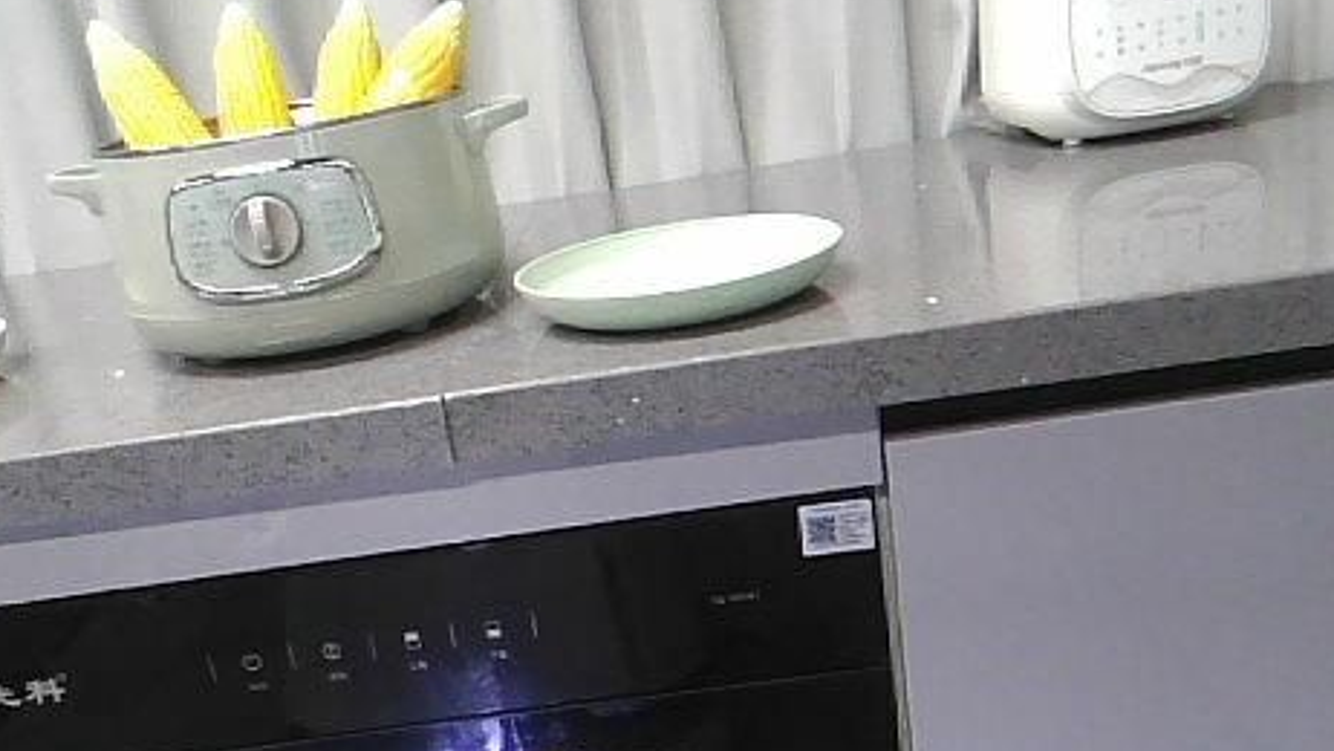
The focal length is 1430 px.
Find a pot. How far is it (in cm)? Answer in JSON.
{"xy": [293, 238], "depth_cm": 81.3}
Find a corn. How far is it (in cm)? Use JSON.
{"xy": [151, 108], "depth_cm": 91.4}
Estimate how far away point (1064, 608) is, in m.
0.805
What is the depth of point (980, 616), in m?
0.809
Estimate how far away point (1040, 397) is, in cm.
76.4
